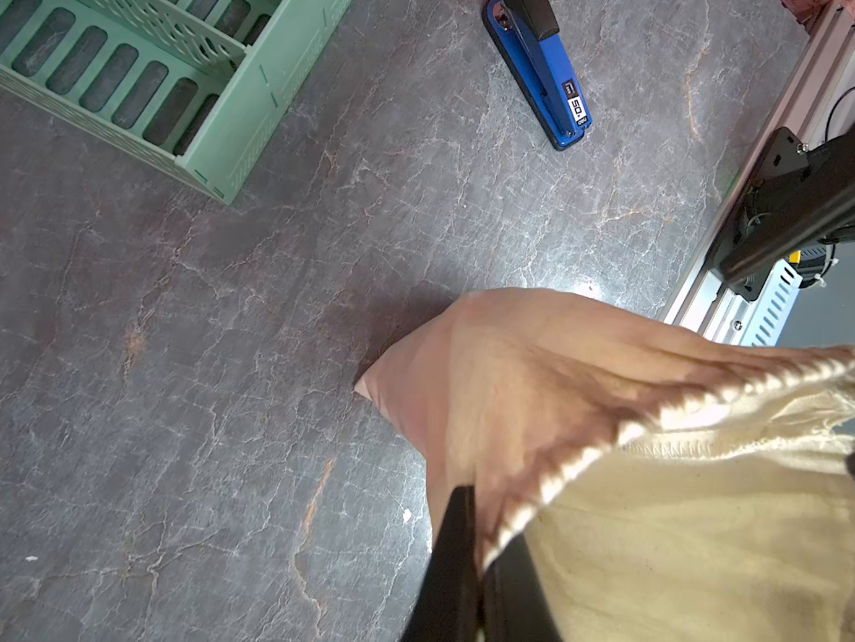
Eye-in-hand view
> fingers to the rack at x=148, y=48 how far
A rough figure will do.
16 in
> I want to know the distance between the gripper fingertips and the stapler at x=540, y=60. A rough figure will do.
15 in
